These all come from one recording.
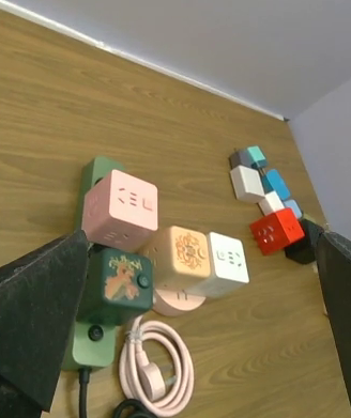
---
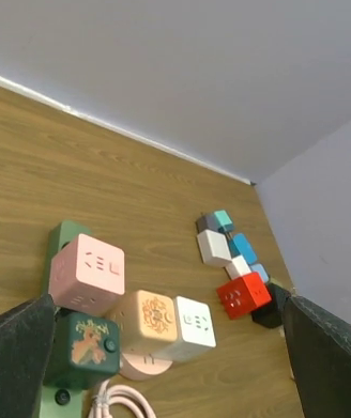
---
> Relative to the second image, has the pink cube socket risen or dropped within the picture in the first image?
risen
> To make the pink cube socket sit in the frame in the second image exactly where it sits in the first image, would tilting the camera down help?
yes
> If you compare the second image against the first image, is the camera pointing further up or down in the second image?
up
